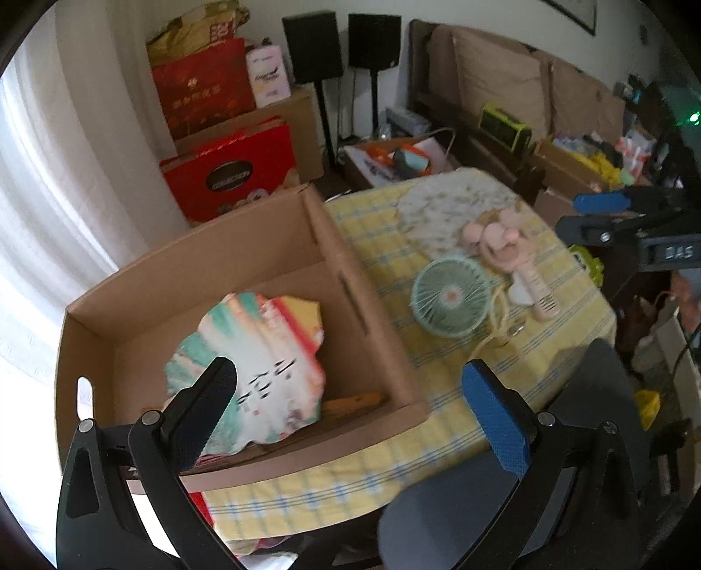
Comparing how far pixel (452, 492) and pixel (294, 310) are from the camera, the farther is pixel (294, 310).
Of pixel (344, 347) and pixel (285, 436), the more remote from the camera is pixel (344, 347).
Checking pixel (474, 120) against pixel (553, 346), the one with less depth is pixel (553, 346).
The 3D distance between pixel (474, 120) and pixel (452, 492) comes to 105.0 centimetres.
